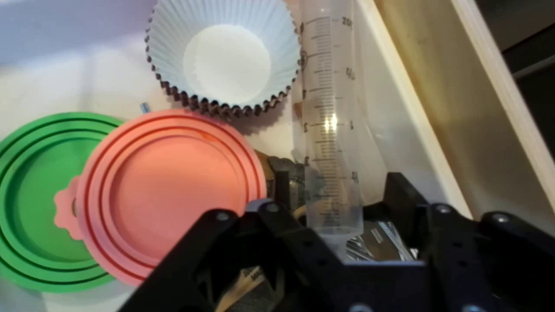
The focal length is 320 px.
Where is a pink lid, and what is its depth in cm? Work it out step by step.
Location: (177, 191)
Edges: (78, 239), (238, 131)
Apparent size = √((238 − 78)² + (239 − 131)²) = 193 px
Actual size ≈ 9.4 cm
Depth = focal length × actual size ÷ apparent size = 320 × 9.4 ÷ 193 = 15.6 cm
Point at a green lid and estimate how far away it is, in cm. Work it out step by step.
Location: (44, 181)
Edges: (52, 292), (62, 113)
Apparent size = √((62 − 52)² + (292 − 113)²) = 179 px
Actual size ≈ 8.9 cm
Depth = focal length × actual size ÷ apparent size = 320 × 8.9 ÷ 179 = 15.9 cm
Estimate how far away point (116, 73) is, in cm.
18.4
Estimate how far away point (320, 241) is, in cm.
9.7
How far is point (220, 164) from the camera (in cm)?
17.2
